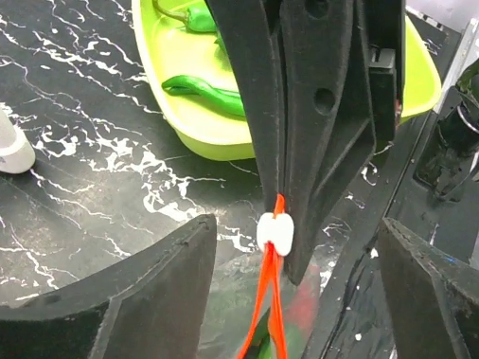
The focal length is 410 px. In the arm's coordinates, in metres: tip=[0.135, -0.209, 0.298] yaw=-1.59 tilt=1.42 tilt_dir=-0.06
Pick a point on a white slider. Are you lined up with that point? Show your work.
White slider: at (276, 227)
Going straight down, the gripper lands at: (285, 239)
Offset right in the image ≈ -0.004 m
Offset up in the image ≈ 0.004 m
Image right, in the arm's axes = (cos(yaw), sin(yaw)) = (cos(-1.59), sin(-1.59)) = (-0.019, -1.000)
Image up, in the arm's axes = (-sin(yaw), cos(yaw)) = (1.000, -0.019)
Move = offset right * image right + offset up * image up = -0.004 * (-0.019, -1.000) + 0.004 * (1.000, -0.019) = (0.004, 0.004) m
Target = tip + move = (0.135, -0.209) + (0.004, 0.004) = (0.139, -0.205) m
Length of the move = sqrt(0.004^2 + 0.004^2) = 0.006 m
Lined up (within 0.02 m)? 0.006 < 0.02, so yes
